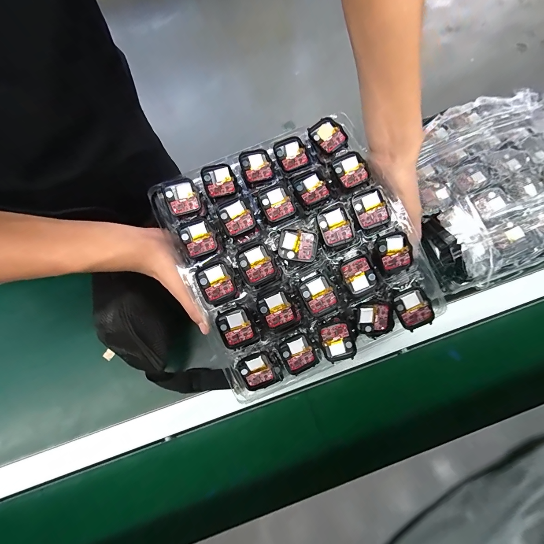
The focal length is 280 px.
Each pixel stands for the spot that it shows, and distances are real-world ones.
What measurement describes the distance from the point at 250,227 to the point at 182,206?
0.085 m

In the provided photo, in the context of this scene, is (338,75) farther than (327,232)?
Yes

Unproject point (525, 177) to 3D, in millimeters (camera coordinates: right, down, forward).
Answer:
(357, -133, 388)

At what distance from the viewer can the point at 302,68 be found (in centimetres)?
202.5

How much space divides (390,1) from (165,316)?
0.475 metres

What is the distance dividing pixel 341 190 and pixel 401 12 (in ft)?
0.532

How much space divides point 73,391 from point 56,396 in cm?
2.5

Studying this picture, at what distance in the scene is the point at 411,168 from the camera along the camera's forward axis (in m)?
0.323

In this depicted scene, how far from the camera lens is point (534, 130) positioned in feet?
1.370

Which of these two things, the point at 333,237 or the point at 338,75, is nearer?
the point at 333,237

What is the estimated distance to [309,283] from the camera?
321 millimetres

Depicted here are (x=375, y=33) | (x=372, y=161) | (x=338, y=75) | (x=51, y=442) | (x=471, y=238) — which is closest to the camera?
(x=375, y=33)

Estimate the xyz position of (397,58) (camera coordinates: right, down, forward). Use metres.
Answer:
(0.125, -0.211, 0.279)

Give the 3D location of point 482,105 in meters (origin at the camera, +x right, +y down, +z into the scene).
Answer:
(0.327, -0.259, 0.432)

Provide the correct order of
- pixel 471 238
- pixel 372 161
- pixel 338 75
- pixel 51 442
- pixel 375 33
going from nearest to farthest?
pixel 375 33
pixel 372 161
pixel 471 238
pixel 51 442
pixel 338 75

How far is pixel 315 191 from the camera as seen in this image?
330mm

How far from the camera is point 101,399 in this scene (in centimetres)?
47.1

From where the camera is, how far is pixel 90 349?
0.491 m

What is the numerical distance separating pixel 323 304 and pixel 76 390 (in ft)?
1.432

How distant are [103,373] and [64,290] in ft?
0.552

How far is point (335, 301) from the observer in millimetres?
315

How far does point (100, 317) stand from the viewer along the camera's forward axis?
416 millimetres

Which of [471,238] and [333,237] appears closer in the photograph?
[333,237]
